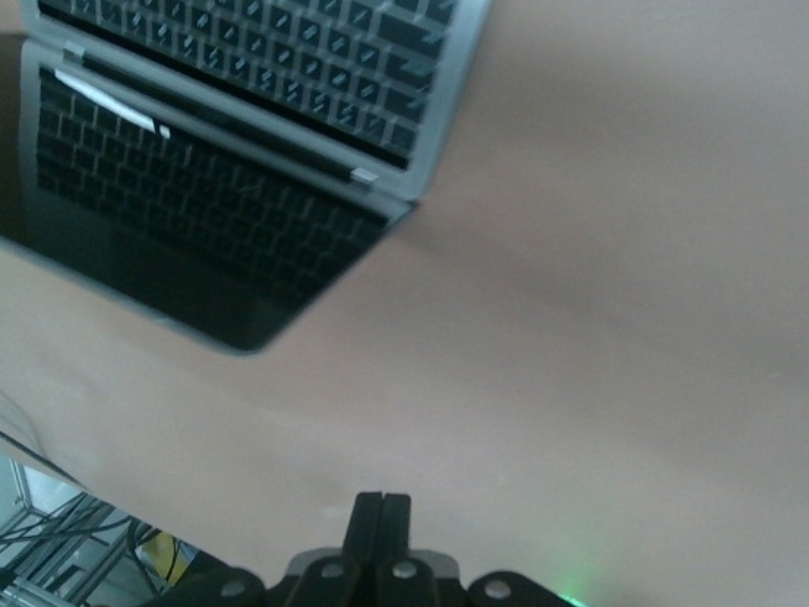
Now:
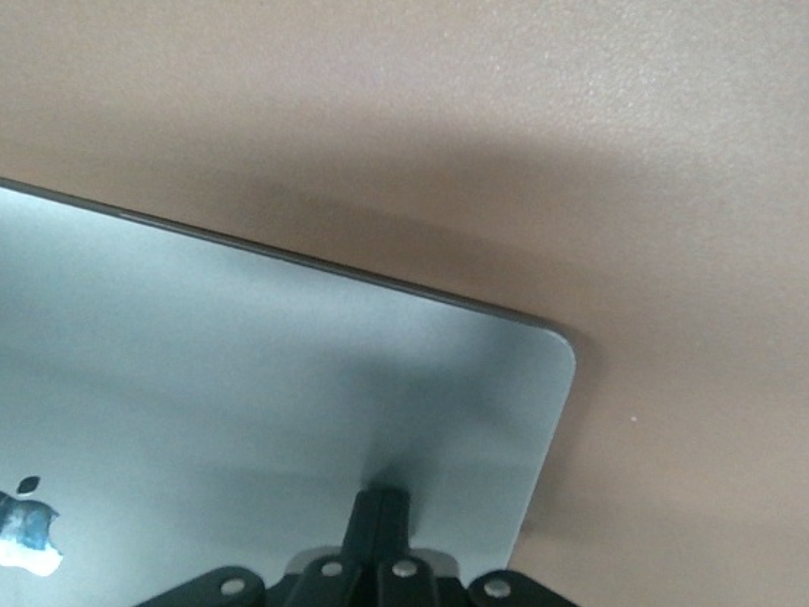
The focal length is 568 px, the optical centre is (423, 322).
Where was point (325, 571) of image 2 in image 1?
on the gripper
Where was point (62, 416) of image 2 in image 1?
out of view
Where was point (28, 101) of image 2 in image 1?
out of view
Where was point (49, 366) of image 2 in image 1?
out of view
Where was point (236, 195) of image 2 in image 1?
out of view
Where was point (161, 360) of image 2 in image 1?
out of view
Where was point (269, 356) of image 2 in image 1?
out of view
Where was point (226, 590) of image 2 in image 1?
on the gripper
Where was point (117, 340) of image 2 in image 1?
out of view
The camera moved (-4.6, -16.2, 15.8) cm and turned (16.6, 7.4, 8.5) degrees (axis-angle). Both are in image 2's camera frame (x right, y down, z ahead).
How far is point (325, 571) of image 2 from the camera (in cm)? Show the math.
Same point in image 1: it moves with the camera, so can't triangulate
Depth ≈ 11.5 cm
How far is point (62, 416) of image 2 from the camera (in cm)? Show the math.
Same point in image 1: out of view, so can't triangulate
Depth ≈ 16.5 cm
